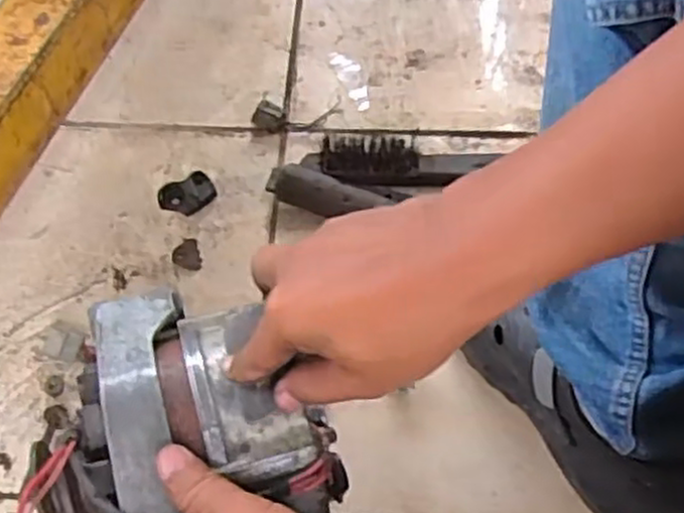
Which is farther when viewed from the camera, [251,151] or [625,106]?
[251,151]

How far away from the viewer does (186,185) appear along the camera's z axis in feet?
2.486

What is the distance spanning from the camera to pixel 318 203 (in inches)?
27.77

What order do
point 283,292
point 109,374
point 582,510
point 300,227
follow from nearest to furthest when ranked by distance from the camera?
point 283,292 < point 109,374 < point 582,510 < point 300,227

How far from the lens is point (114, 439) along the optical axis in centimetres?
37.7

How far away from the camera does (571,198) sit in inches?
10.74

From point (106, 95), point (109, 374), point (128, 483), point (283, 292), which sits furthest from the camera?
point (106, 95)

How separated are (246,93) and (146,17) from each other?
17.4 centimetres

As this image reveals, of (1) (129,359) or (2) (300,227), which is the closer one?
(1) (129,359)

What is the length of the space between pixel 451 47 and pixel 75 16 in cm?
42.4

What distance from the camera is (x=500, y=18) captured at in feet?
3.010

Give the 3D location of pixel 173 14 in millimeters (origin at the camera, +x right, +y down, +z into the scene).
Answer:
(-200, -287, 911)

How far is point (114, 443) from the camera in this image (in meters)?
0.376

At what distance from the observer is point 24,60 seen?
2.030 feet

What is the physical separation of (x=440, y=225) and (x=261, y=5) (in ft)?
2.296

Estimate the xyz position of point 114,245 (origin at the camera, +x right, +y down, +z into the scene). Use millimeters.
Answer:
(-218, -11, 724)

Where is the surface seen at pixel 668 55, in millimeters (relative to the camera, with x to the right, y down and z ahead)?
(110, -68, 270)

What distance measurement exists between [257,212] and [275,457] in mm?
398

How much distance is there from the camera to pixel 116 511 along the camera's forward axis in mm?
357

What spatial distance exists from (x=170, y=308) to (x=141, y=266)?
280mm

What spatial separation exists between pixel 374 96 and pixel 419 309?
1.888 feet

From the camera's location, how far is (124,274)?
70.7 centimetres

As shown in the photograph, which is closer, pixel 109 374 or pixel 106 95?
pixel 109 374
